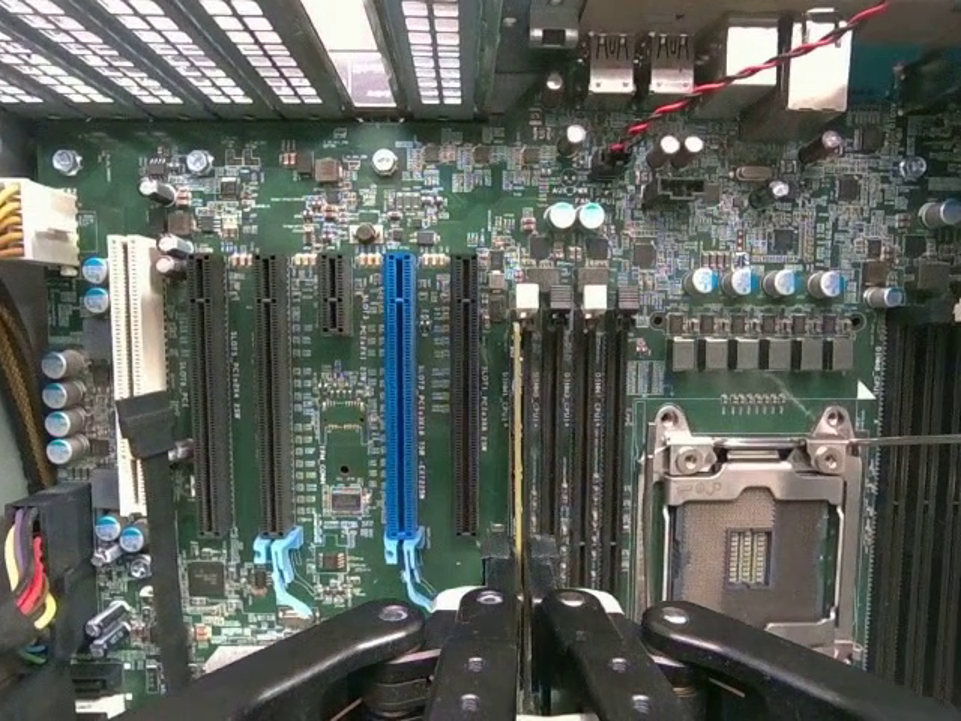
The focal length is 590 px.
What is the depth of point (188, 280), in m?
0.179
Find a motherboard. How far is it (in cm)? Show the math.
Location: (428, 341)
Edges: (58, 415), (882, 381)
Span in pixels = sqrt((882 - 58)^2 + (415 - 381)^2) = 825 px
Real span ≈ 26.5 cm
Depth = focal length * real span / span in pixels = 590 * 26.5 / 825 = 19.0 cm
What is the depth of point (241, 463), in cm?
19.2
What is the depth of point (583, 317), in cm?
18.4
